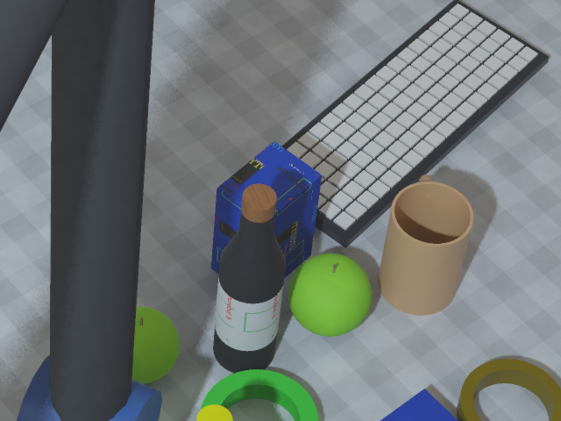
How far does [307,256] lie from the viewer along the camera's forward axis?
1.852 meters

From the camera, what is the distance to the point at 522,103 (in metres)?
2.011

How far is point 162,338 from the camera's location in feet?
5.603

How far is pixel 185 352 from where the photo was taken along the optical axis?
177.4 cm

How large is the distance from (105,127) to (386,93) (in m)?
0.787

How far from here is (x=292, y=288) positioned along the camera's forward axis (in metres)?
1.767

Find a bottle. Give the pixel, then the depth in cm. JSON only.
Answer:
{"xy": [250, 287], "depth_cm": 165.5}

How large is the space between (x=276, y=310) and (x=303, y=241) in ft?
0.441

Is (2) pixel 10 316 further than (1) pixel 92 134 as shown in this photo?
Yes

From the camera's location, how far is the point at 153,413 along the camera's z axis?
60.59 inches

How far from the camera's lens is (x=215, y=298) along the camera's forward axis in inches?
71.50

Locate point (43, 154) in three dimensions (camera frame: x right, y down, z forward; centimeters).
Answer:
(-24.6, -5.8, 191.6)

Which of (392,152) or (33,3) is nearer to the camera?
(33,3)

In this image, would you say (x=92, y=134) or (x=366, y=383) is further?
(x=366, y=383)

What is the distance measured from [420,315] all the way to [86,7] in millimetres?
751

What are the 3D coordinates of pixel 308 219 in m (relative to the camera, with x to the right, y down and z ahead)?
(0.027, 0.009, 1.797)

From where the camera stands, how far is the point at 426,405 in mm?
1718

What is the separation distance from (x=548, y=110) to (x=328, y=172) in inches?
10.65
